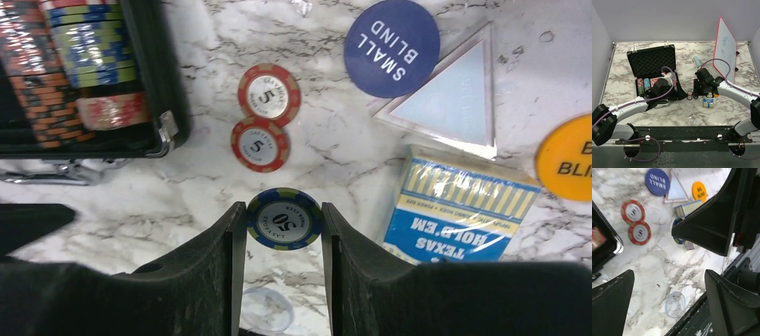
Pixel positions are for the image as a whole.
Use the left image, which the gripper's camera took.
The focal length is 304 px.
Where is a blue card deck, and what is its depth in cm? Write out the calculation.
Position in the image: (460, 210)
Edge pixels: (395, 193), (515, 234)
Size in the image = √((515 − 395)² + (234 − 193)²) = 127 px
Physical size ≈ 6.7 cm
Depth = focal length × physical size / size in the image = 304 × 6.7 / 127 = 16.0 cm
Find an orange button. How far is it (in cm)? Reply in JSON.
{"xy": [569, 157], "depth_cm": 15.8}
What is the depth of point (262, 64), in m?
0.179
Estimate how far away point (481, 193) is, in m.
0.159
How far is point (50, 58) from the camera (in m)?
0.171
